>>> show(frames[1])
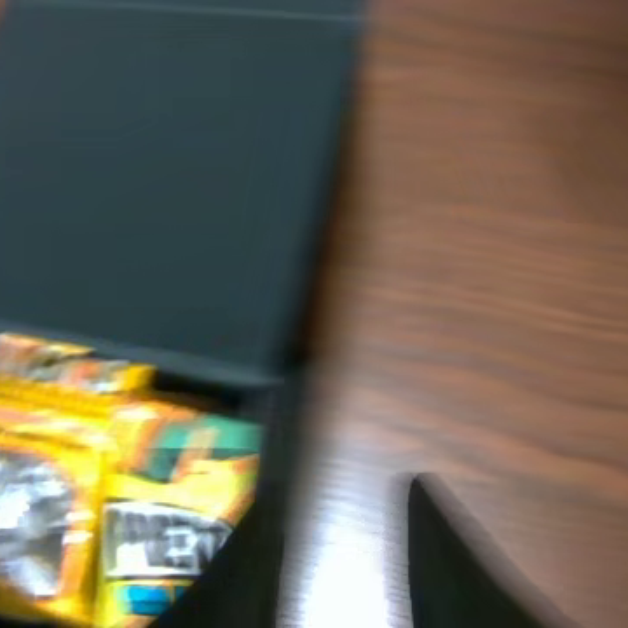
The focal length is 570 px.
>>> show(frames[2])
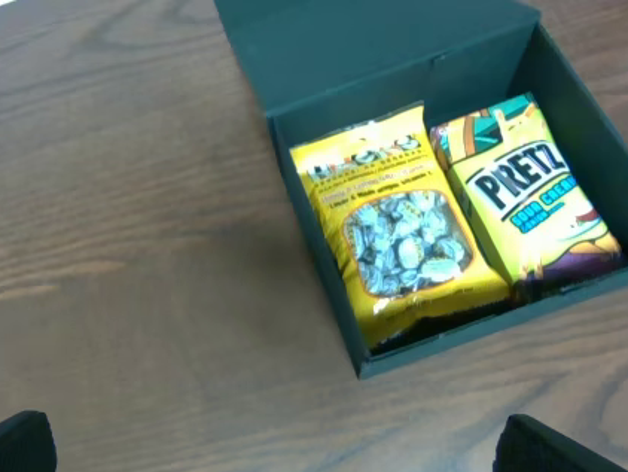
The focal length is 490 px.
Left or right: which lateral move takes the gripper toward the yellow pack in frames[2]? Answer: right
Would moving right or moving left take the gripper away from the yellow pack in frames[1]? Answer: right
